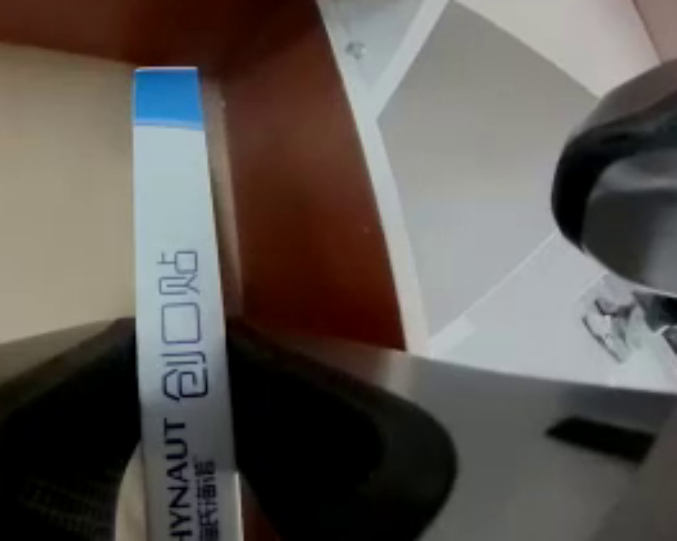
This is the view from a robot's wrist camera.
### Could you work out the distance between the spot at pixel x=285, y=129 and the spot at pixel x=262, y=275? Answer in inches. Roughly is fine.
about 3 in

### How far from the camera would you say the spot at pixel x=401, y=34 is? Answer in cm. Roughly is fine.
about 14 cm

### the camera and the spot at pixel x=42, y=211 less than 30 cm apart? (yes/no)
yes

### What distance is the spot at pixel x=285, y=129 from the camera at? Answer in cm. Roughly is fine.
about 17 cm

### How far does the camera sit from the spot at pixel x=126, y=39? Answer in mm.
about 155 mm

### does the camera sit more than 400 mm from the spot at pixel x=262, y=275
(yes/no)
no

